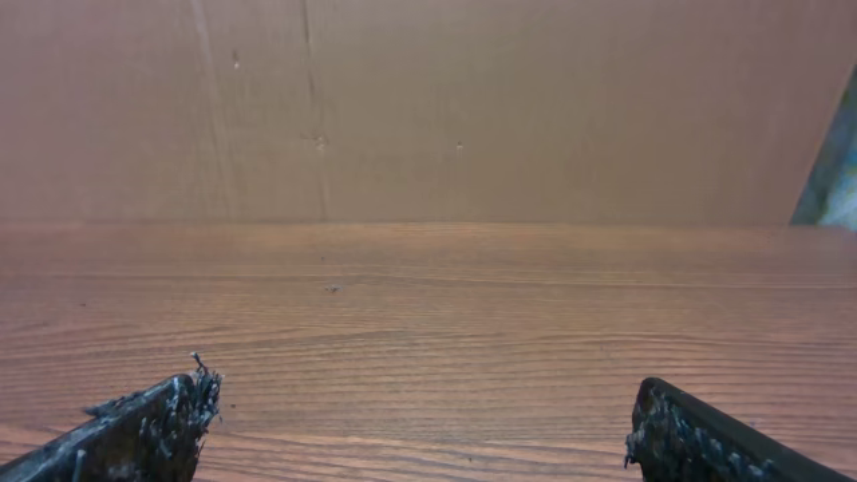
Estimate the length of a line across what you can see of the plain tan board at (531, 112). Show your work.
Physical span ≈ 64.8 cm
Edge pixels: (324, 112), (832, 112)
Span in pixels = 832 - 324 = 508 px
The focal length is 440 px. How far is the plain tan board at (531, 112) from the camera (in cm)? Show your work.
Distance from the camera = focal length × physical span / span in pixels = 440 × 64.8 / 508 = 56.1 cm
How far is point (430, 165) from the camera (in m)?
0.604
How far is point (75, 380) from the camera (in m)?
0.356
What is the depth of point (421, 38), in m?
0.539
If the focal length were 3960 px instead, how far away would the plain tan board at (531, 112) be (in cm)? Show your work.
Distance from the camera = focal length × physical span / span in pixels = 3960 × 64.8 / 508 = 505.1 cm
